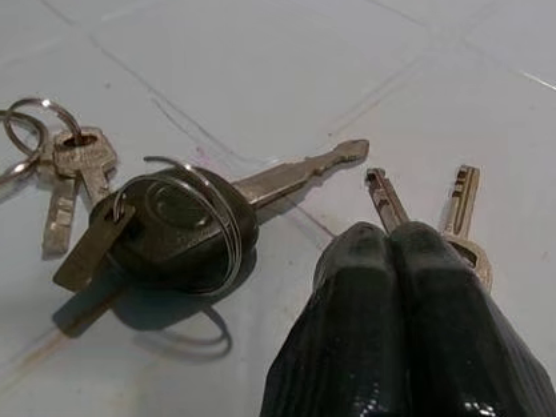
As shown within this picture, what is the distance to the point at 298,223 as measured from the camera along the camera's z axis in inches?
5.28

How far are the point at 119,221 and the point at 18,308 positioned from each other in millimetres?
31

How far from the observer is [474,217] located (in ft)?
0.441

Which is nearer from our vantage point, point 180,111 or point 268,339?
point 268,339

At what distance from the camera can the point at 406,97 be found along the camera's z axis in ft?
0.570

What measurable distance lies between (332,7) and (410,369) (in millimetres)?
184

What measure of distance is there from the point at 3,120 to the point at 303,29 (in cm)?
10.6

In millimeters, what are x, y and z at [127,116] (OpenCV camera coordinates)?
(-45, -28, 168)

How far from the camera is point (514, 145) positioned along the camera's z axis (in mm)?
155

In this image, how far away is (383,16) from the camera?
0.697 ft

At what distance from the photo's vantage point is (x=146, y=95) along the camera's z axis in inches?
6.92

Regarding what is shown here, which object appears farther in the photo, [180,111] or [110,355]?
[180,111]

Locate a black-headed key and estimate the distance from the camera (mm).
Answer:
(176, 228), 113 mm

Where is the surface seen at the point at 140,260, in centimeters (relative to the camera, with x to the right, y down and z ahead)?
(-2.7, 1.1, 11.2)

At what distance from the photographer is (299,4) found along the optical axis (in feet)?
0.721

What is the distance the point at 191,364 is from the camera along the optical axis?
11.1cm

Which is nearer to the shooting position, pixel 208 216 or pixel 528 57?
pixel 208 216
